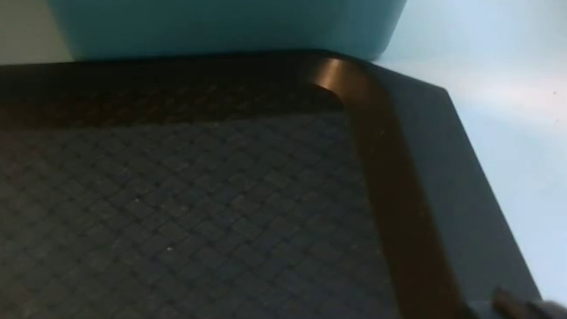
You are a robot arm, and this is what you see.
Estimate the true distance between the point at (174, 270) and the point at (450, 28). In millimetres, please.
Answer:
250 millimetres
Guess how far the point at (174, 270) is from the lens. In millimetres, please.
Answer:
306 millimetres
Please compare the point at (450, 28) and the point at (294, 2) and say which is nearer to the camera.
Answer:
The point at (294, 2)
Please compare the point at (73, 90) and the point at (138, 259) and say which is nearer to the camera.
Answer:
The point at (138, 259)
